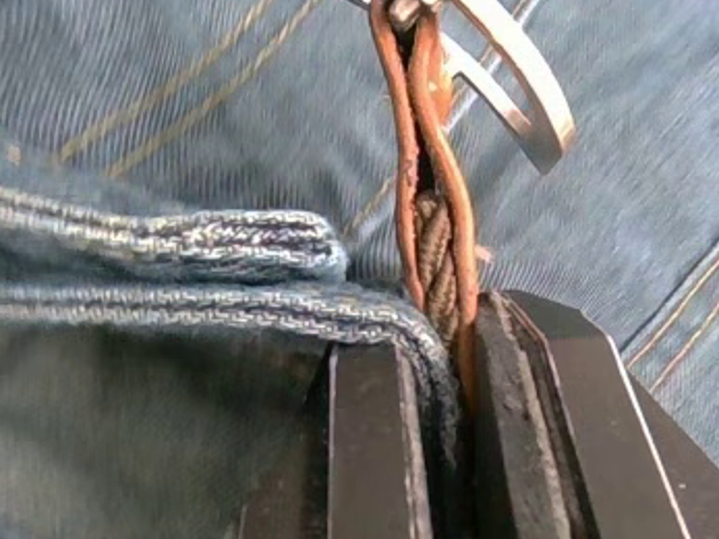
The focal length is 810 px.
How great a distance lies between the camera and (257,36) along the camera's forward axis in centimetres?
16.7

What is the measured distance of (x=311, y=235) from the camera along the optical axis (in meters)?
0.096

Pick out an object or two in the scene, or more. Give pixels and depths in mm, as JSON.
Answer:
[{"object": "buckle", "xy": [419, 1], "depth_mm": 96}]

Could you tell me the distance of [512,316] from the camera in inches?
3.38

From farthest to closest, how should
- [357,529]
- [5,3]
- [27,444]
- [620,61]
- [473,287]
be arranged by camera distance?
[620,61], [5,3], [27,444], [473,287], [357,529]

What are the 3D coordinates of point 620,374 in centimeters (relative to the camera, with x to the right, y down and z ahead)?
(2.4, 1.0, 7.3)

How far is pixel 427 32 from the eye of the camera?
97 mm

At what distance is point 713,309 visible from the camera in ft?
0.575

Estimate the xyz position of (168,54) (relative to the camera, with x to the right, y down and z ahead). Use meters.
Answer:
(-0.036, -0.041, 0.159)

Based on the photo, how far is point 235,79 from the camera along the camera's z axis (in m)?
0.161

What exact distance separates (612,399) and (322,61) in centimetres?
11.5

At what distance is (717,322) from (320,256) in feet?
0.385

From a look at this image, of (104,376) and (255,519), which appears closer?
(255,519)

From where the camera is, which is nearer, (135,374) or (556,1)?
(135,374)

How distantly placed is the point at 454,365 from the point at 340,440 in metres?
0.021

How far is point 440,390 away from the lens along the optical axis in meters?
0.082

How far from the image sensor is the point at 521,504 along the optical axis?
62 millimetres

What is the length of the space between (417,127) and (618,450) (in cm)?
4.5
